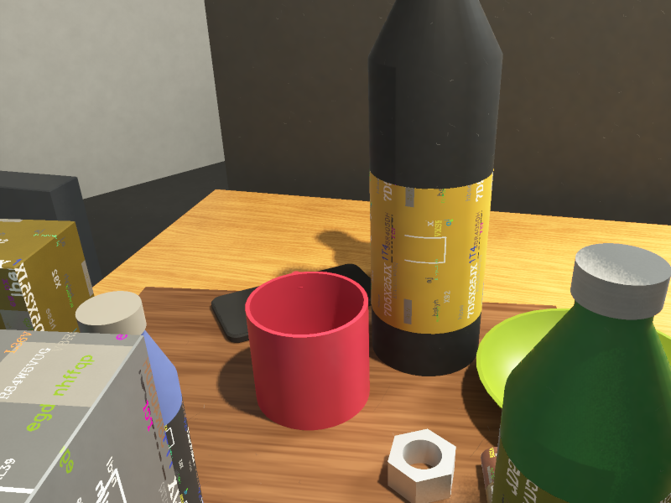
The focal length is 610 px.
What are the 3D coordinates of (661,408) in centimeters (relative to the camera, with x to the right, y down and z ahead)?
(11.1, 5.4, 20.7)

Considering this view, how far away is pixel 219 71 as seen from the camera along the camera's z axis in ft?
2.712

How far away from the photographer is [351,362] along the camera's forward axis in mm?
410

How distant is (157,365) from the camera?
299 millimetres

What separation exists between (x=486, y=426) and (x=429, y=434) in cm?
5.6

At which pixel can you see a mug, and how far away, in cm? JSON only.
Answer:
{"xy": [314, 363], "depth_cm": 39.6}

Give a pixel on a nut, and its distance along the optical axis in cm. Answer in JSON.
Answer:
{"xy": [418, 479], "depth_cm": 35.5}

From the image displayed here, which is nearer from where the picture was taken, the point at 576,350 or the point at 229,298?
the point at 576,350

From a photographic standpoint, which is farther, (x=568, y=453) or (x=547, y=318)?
(x=547, y=318)

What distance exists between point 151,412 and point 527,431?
0.157 m

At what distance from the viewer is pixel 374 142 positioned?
41.2 cm

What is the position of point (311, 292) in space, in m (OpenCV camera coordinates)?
(-0.018, 0.032, 0.468)

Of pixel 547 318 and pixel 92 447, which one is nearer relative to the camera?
pixel 92 447

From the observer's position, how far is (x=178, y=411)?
31.2 cm

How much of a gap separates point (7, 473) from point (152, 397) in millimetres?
79

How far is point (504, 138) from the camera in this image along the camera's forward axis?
0.755 m

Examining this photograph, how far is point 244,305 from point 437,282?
202mm

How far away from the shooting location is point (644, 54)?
2.197 feet

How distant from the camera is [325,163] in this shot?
843 mm
